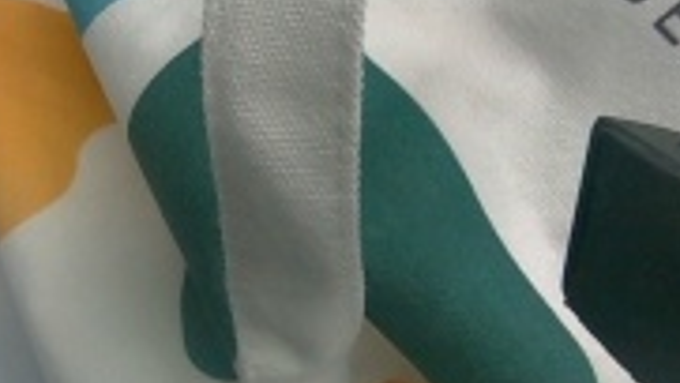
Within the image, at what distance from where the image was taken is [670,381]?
9.4 cm

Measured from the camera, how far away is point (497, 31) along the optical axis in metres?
0.18

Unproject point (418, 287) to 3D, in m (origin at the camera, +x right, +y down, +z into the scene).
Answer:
(0.013, 0.016, 0.142)

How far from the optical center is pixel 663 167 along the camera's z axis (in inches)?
3.72

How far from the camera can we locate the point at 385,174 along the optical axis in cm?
15.0

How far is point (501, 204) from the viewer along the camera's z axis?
0.16 meters

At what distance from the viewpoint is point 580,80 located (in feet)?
0.55

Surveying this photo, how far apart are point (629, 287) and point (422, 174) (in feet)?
0.19

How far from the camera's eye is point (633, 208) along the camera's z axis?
3.88 inches

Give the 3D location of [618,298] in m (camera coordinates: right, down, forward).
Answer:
(0.031, 0.012, 0.101)

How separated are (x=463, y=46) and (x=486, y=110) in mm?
16

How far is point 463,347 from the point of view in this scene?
13.3cm

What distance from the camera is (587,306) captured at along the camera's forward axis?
106 millimetres

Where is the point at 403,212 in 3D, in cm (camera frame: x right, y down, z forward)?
(1.1, 0.4, 14.8)
